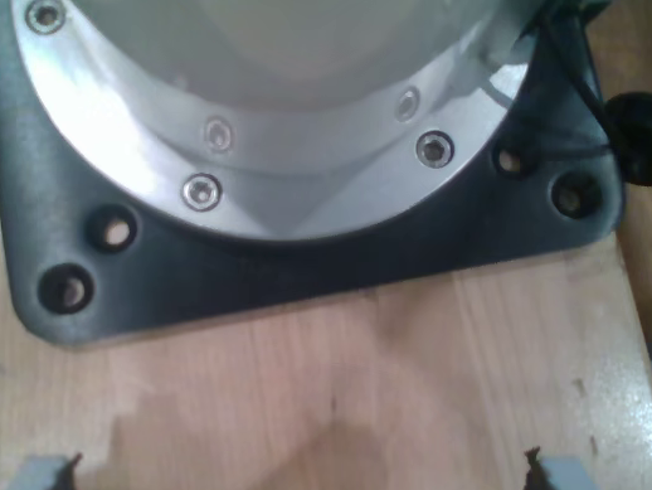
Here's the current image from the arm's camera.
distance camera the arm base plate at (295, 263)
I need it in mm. 180
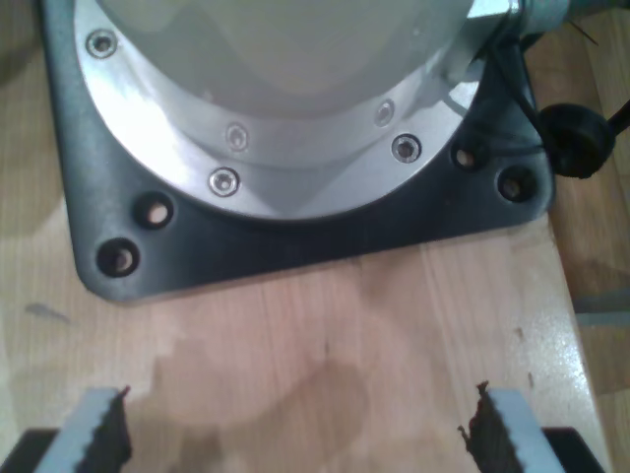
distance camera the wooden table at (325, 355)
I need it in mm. 180
